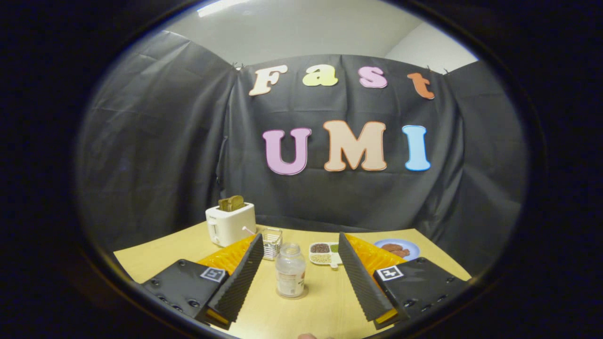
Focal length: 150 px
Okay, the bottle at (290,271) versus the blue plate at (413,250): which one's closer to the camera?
The bottle is closer.
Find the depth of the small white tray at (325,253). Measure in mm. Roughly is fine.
About 473 mm from the camera.
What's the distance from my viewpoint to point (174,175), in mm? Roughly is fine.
Looks like 688 mm.
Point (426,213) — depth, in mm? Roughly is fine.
I'd estimate 635 mm.
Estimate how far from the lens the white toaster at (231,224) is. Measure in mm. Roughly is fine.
Approximately 474 mm.
